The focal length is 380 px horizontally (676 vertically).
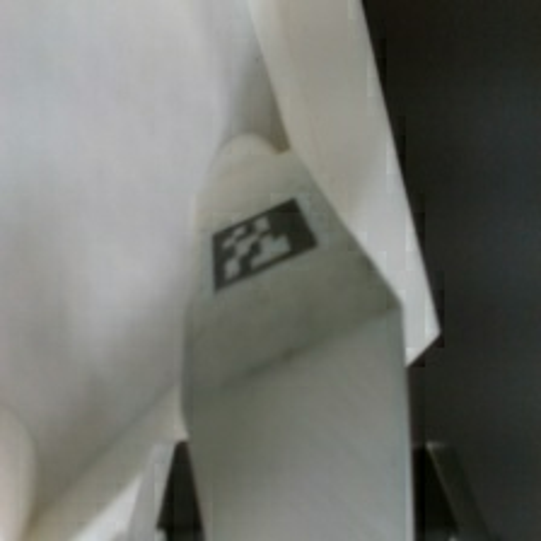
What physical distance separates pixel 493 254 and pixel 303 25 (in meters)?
0.10

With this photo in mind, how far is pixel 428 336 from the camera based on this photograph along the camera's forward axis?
0.13 metres

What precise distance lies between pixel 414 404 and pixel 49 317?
5.91 inches

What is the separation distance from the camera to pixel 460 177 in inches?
5.93

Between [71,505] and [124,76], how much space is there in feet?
0.32

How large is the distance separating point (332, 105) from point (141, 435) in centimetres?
10.2

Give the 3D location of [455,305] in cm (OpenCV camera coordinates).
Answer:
(7.6, 0.9, 16.2)

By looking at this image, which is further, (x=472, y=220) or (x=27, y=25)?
(x=472, y=220)

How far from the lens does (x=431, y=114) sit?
14.5cm

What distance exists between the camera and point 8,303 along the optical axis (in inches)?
5.54

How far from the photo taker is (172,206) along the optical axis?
0.14 metres

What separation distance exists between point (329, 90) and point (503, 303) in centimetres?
10.3

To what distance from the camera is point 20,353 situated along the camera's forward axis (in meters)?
0.14

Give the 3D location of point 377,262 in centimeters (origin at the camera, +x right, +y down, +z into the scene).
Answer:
(3.4, -0.1, 12.4)

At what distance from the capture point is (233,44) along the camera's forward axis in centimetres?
13.2

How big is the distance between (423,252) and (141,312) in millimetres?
113

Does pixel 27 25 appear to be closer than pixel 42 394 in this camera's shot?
Yes

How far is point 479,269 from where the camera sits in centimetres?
16.0

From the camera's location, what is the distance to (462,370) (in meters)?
0.17

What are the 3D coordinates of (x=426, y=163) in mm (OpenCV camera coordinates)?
(59, -22, 148)

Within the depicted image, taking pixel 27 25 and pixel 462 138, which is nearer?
pixel 27 25
